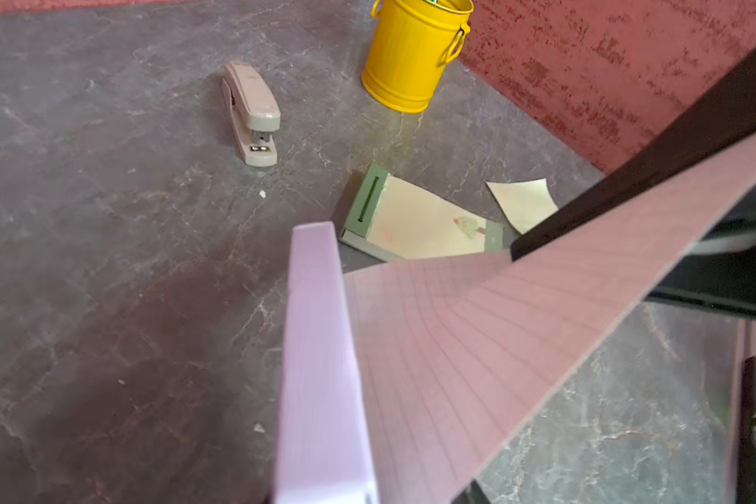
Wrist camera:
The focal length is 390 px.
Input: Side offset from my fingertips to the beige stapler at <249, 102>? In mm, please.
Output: 103 millimeters to the left
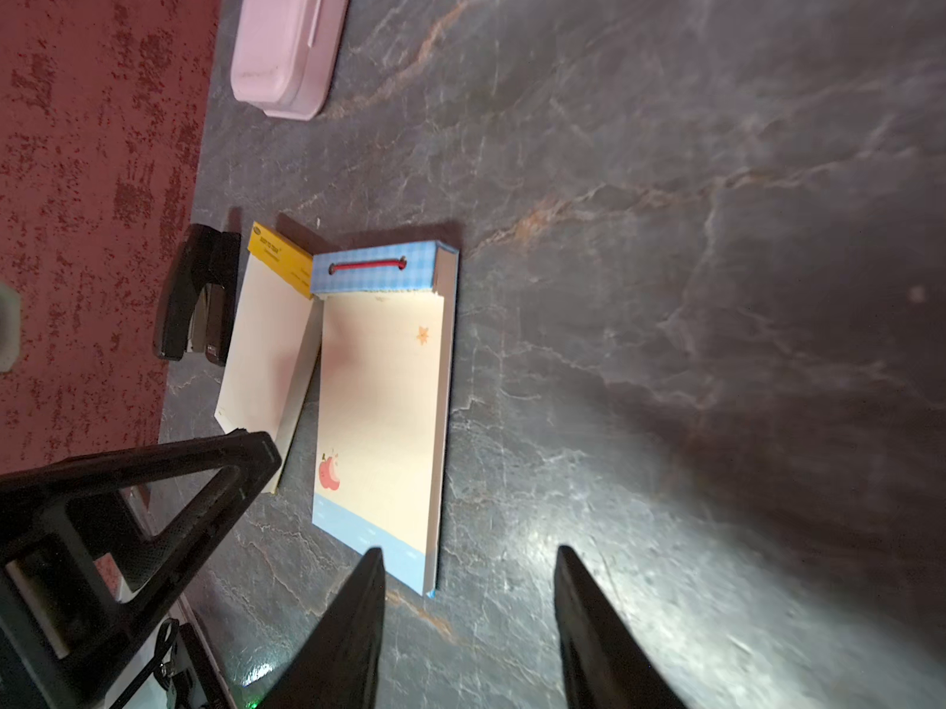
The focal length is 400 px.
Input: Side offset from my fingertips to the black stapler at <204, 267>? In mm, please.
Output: 202 millimeters to the left
